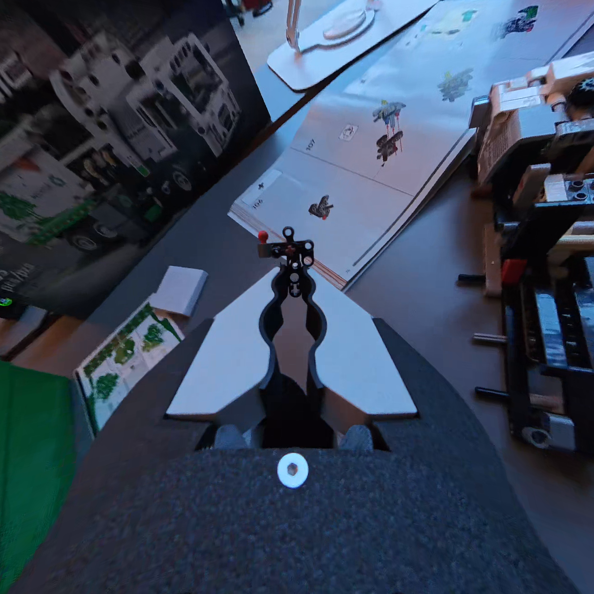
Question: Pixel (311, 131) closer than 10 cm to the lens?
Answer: no

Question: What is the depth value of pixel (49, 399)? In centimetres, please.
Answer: 23.2

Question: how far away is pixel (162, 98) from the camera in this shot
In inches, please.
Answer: 9.7

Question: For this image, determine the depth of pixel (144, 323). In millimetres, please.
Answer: 261

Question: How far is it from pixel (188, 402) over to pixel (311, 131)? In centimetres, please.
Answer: 30.2

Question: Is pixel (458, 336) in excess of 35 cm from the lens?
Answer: no

